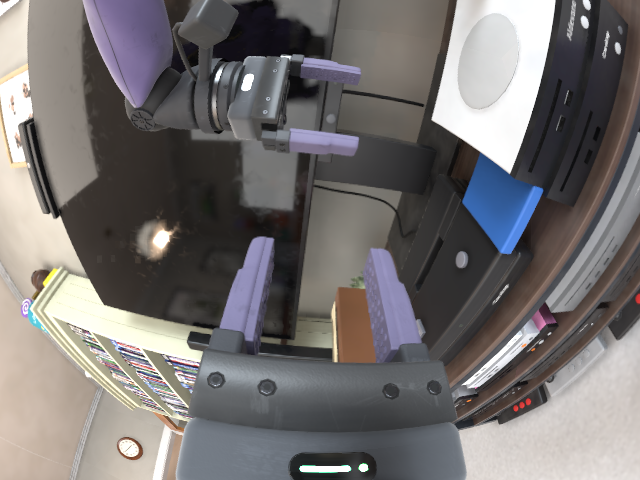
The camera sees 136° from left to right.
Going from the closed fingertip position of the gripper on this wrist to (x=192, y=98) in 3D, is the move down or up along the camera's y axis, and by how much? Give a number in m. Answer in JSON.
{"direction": "up", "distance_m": 0.121}

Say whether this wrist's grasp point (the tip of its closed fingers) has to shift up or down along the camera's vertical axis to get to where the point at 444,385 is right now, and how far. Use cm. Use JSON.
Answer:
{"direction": "down", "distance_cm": 3.3}

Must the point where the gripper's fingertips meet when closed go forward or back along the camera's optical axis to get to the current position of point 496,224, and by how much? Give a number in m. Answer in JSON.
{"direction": "forward", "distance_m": 0.098}

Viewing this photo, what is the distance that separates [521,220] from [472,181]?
0.093 metres

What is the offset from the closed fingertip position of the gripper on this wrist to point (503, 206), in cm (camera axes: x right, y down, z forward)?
(17.7, -4.0, 8.8)

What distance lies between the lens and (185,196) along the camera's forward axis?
489 millimetres

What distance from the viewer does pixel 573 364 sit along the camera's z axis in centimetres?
41.6

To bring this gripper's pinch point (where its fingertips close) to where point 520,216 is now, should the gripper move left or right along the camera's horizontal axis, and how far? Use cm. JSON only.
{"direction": "right", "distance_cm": 17.9}

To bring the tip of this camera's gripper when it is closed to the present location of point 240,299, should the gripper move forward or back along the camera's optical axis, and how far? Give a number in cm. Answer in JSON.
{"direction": "back", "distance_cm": 3.9}

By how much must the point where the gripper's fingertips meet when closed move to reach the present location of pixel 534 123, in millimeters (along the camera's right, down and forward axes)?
(162, -96, 15)

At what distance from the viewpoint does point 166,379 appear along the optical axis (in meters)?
1.014

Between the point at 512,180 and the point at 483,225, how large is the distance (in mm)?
62

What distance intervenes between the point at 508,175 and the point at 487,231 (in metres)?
0.063

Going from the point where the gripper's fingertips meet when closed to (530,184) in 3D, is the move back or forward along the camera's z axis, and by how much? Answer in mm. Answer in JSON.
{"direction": "forward", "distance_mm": 50}

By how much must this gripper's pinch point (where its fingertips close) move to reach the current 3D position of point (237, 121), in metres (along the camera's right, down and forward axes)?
(-0.064, -0.099, 0.057)

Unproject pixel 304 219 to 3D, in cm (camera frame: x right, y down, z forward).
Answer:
(-3.0, -4.0, 52.5)

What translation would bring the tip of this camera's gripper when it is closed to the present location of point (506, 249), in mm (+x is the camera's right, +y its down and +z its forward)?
(179, 1, 85)

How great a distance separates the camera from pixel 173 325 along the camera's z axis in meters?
0.907

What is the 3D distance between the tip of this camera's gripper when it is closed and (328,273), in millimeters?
807

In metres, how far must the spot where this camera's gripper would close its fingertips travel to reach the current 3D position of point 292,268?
0.480
